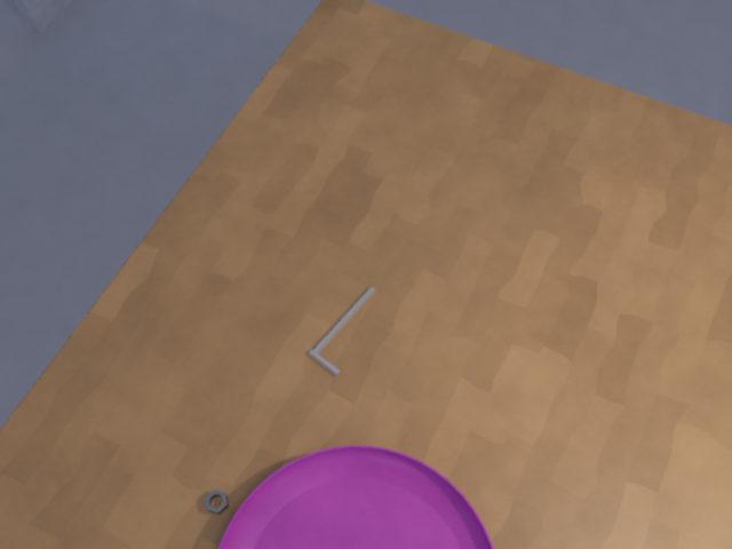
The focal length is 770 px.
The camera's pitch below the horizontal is 61 degrees.
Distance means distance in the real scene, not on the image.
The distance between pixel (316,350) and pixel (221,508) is 0.150 m.
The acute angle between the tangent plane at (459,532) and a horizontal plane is 24 degrees.
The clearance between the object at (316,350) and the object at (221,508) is 0.130 m.
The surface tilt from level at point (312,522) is 0 degrees.
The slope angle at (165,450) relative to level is 0 degrees.
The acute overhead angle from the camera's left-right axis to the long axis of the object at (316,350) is 51 degrees.
